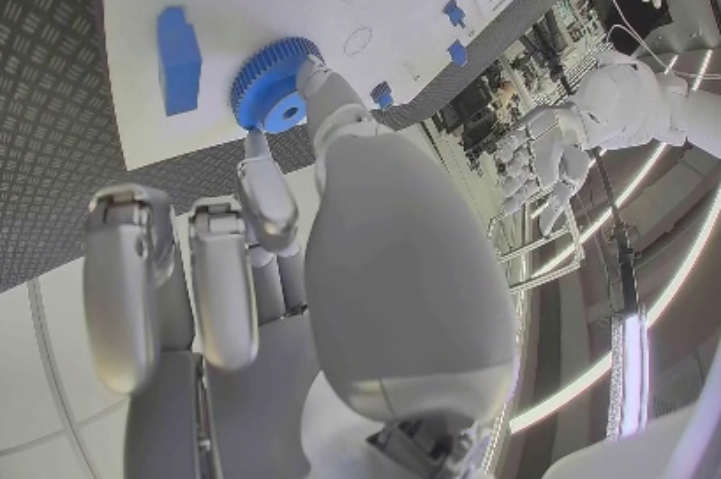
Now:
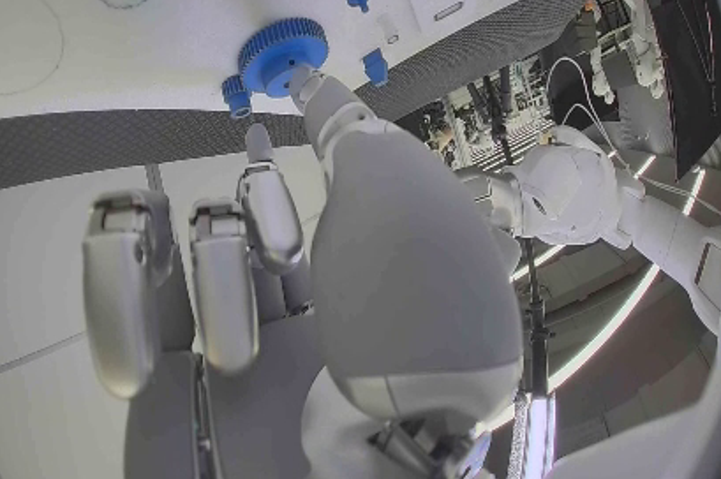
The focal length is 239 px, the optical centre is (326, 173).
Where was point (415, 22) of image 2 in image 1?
[480, 15]
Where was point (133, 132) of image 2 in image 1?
[299, 142]
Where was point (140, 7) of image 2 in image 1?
[354, 51]
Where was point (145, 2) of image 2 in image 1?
[358, 47]
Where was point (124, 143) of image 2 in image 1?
[289, 153]
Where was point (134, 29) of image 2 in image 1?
[346, 63]
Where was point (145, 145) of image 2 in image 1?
[300, 152]
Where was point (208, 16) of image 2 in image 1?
[381, 49]
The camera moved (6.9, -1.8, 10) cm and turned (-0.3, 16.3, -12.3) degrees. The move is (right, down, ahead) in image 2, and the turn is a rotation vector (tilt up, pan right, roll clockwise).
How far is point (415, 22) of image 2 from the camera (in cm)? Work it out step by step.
Same point in image 1: (480, 15)
Lens distortion: too large to triangulate
Depth ≈ 18.1 cm
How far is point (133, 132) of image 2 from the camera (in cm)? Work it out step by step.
Same point in image 1: (299, 142)
Lens distortion: too large to triangulate
Depth ≈ 17.6 cm
